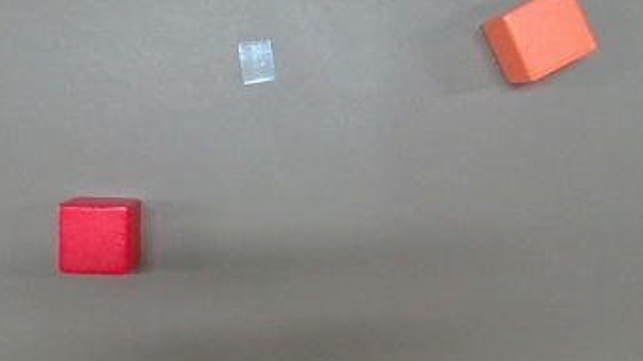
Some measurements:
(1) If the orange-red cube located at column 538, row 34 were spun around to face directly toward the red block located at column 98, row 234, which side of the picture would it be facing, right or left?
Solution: left
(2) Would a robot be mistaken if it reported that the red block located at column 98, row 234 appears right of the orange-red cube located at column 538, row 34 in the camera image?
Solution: yes
